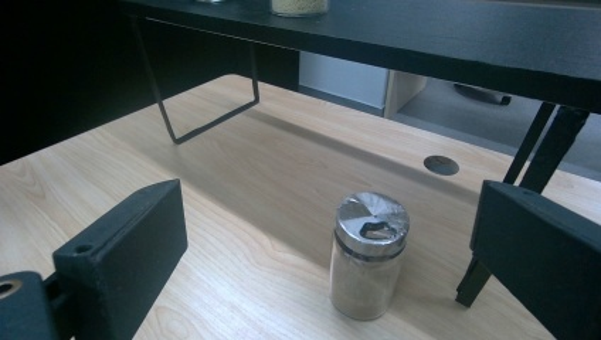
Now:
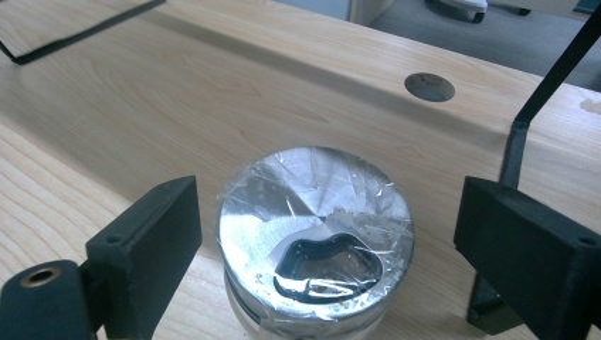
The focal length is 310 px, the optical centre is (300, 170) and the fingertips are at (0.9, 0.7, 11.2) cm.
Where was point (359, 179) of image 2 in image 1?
[388, 203]
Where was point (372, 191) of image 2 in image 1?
[393, 208]
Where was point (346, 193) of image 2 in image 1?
[384, 208]
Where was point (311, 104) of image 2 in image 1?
[359, 174]
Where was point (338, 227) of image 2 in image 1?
[381, 219]
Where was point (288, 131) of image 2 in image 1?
[346, 190]
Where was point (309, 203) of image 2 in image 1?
[370, 211]
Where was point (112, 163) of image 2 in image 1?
[240, 204]
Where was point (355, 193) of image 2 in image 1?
[387, 208]
